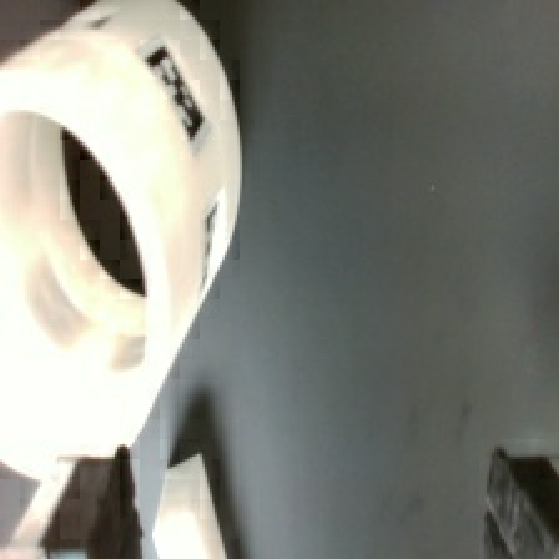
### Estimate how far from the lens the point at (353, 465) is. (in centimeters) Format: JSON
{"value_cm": 23.3}

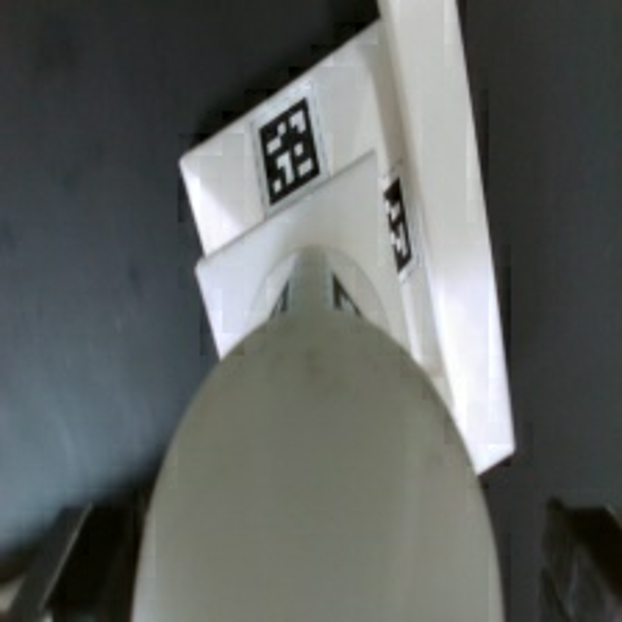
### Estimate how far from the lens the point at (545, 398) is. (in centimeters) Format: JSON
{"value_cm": 20.6}

